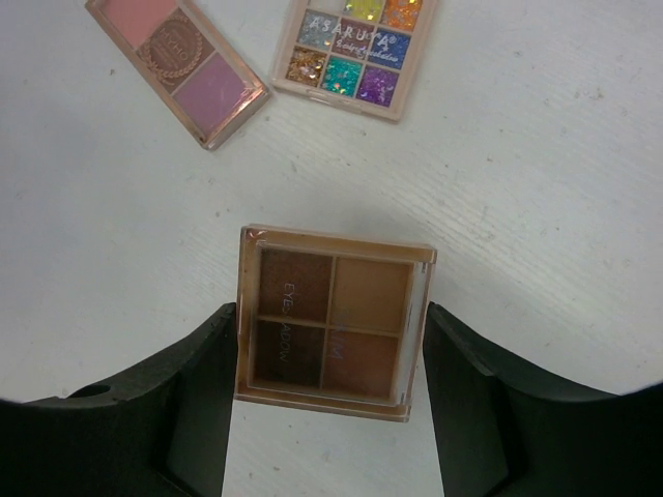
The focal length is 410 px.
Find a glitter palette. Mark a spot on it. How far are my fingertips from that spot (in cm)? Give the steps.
Where the fingertips would meet: at (331, 315), depth ≈ 14.9 cm
Glitter palette: at (348, 56), depth ≈ 20.3 cm
Forward = object depth − fingertip depth = 20.3 − 14.9 = 5.4 cm
Right of the fingertips ≈ 0.8 cm
Down from the fingertips ≈ -12.1 cm
Distance = √(forward² + right² + down²) = √(5.4² + 0.8² + (-12.1)²) = 13.3 cm
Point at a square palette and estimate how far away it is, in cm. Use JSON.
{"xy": [333, 305], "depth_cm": 14.2}
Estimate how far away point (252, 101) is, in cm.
20.9
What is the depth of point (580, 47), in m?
0.192
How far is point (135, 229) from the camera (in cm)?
22.7
